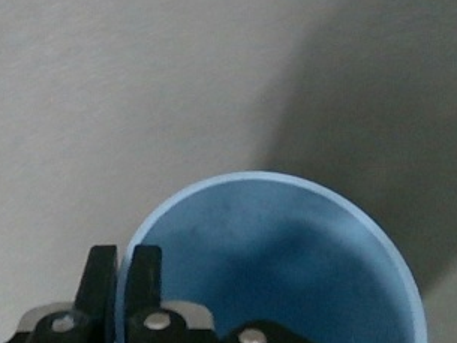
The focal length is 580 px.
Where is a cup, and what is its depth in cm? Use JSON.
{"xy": [259, 244], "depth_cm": 18.0}
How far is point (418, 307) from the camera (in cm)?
14.0
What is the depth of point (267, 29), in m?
0.20
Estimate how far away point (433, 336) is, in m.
0.23
